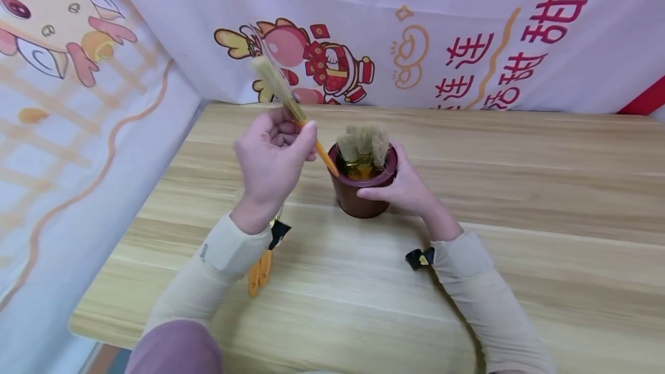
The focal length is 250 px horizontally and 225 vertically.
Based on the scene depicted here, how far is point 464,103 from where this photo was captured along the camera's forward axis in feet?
1.78

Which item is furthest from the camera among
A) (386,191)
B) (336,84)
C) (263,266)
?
(336,84)

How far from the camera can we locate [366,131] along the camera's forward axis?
12.71 inches

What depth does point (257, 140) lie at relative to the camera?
0.24 m

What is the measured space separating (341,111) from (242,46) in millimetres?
266

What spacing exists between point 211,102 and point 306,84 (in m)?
0.29

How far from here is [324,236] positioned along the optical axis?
44.4cm

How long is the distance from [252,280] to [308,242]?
11.5 centimetres

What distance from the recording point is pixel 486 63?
45.4 cm

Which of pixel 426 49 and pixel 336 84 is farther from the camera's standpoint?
pixel 336 84

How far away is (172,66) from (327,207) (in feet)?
1.67

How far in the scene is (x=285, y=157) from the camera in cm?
24.9

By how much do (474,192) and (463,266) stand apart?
20.1 cm

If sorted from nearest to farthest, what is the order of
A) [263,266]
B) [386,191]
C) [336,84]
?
[386,191] < [263,266] < [336,84]

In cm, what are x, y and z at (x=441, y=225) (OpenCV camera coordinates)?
(13.8, 5.8, 33.4)

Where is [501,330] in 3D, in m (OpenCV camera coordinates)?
(0.192, 0.186, 0.291)

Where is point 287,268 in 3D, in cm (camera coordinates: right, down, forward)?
(-8.6, 15.6, 42.7)

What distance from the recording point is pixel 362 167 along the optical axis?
1.218ft

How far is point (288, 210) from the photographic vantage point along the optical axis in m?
0.48

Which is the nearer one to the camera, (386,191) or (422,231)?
(386,191)

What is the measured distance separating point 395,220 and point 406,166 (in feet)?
0.45

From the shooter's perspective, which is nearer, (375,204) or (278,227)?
(278,227)

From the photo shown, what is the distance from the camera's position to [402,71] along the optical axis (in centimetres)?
49.2
